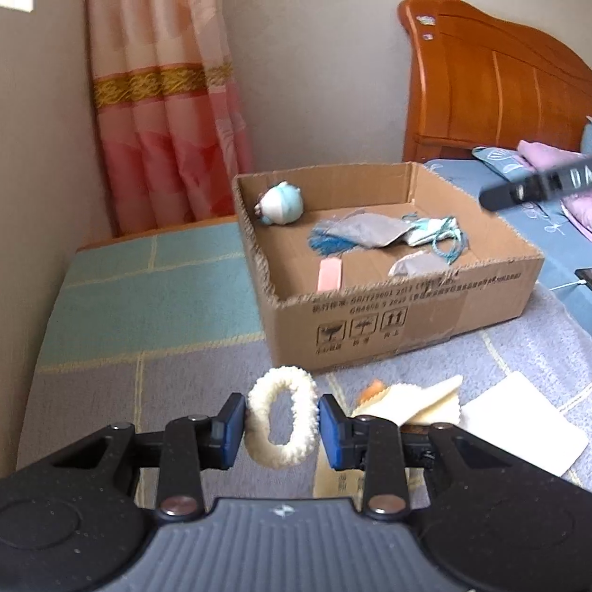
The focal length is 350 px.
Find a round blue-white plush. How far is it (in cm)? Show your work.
Location: (280, 206)
Edges: (260, 217), (300, 194)
Size in pixels = sqrt((300 - 260)^2 + (217 - 194)^2) = 46 px
Actual size: about 5.4 cm
Distance = focal length * actual size / size in pixels = 350 * 5.4 / 46 = 41.1 cm
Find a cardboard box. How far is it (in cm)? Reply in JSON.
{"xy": [377, 315], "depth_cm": 23.9}
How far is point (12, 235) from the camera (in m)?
0.273
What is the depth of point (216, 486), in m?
0.203
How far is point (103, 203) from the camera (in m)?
0.627
